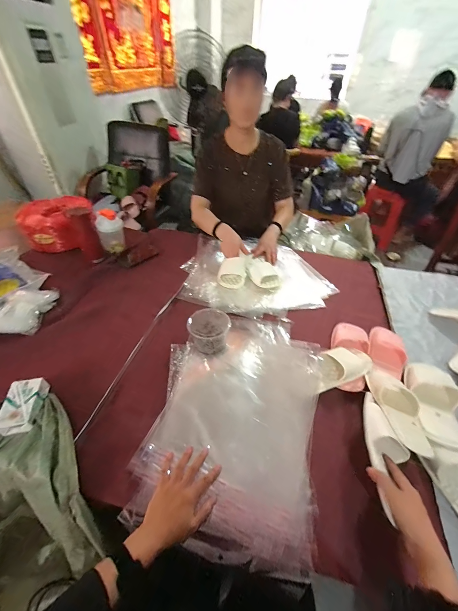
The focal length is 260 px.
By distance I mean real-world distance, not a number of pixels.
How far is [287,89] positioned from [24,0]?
1.615 m

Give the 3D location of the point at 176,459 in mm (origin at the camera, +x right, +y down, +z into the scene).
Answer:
(-105, 311, 521)

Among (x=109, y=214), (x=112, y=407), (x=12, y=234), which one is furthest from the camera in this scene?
(x=12, y=234)

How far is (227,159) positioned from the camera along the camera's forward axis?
3.533ft

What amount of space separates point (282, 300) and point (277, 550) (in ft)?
2.137

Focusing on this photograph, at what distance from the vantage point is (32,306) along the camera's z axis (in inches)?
29.77

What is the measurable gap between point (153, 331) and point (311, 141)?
2463 millimetres

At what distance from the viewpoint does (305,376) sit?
634 mm

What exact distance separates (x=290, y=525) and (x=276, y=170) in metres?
1.164

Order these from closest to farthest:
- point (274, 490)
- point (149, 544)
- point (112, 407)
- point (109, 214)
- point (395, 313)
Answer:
point (149, 544) < point (274, 490) < point (112, 407) < point (395, 313) < point (109, 214)

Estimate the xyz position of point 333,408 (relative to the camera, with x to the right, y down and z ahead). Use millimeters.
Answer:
(251, 246, 617)

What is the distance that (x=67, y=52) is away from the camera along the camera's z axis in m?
1.461

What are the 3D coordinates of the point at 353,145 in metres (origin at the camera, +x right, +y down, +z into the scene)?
(1.018, -1.304, 2.100)

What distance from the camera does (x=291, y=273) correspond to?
97.2 centimetres

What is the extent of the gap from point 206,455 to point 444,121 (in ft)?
7.285

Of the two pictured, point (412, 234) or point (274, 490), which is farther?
point (412, 234)

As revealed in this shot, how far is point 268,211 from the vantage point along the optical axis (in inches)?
46.81

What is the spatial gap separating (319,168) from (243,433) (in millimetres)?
1897

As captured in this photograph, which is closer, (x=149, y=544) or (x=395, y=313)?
(x=149, y=544)

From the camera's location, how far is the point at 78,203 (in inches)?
41.99

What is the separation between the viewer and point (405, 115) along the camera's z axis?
65.33 inches

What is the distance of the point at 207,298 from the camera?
87.3 cm

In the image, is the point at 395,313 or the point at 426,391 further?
the point at 395,313
